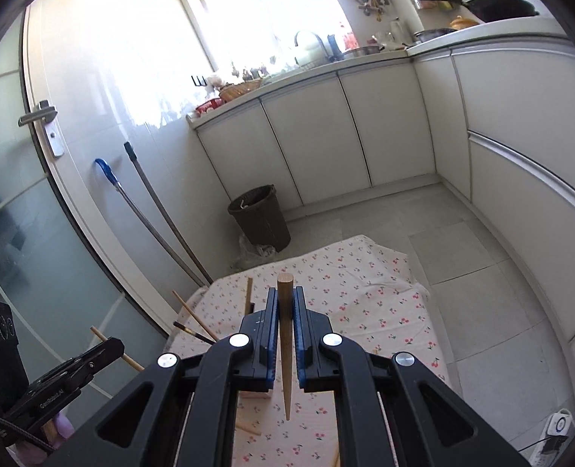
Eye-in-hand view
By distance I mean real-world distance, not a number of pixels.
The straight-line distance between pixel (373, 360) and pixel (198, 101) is 155 cm.
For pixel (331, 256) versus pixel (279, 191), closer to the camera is pixel (331, 256).
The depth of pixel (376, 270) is 48 cm.
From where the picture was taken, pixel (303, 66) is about 124 cm away.
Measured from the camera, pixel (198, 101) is 121 cm away.
